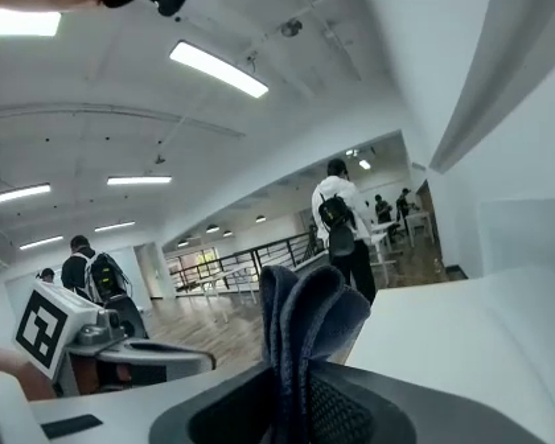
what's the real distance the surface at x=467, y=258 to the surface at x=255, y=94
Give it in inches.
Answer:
124.0 in
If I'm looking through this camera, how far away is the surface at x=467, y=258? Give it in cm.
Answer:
164.5 cm
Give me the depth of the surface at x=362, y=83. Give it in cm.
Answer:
276.2 cm
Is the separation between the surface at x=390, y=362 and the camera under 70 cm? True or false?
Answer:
True
